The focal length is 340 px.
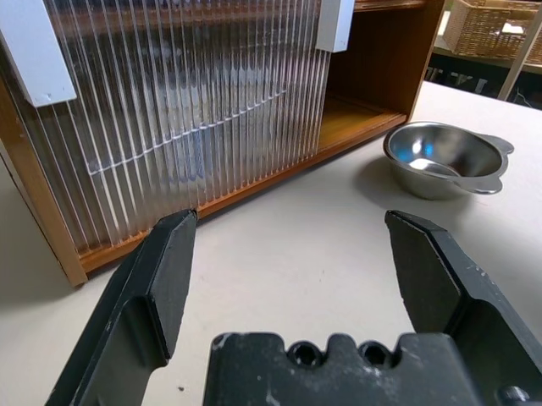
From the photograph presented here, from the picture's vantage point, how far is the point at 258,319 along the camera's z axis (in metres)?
0.21

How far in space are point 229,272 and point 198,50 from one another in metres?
0.16

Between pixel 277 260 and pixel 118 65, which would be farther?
pixel 277 260

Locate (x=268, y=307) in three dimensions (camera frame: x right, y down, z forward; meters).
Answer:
(-0.001, 0.068, 0.217)

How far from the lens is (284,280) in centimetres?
23.7

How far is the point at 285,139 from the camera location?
0.32 meters

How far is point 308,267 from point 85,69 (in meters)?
0.19

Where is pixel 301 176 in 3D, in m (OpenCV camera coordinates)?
(0.034, -0.030, 0.365)

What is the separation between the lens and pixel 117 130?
210mm

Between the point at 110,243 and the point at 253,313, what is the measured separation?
11.8 cm

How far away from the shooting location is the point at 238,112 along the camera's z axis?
0.27m

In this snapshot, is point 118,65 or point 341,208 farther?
point 341,208

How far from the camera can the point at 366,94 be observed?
517 mm

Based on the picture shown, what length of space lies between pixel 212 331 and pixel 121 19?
0.619ft

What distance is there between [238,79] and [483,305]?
23.2 cm

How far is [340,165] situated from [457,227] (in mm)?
143

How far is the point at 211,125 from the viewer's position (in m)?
0.26

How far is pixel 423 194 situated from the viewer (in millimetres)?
333

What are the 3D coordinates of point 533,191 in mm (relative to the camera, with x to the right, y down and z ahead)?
(273, -13, 340)

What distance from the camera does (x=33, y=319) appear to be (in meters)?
0.20

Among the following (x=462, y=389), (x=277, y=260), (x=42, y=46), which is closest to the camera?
(x=462, y=389)

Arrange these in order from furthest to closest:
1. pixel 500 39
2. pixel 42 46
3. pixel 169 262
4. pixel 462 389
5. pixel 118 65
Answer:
pixel 500 39 → pixel 118 65 → pixel 42 46 → pixel 169 262 → pixel 462 389

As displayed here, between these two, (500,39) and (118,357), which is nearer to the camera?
(118,357)
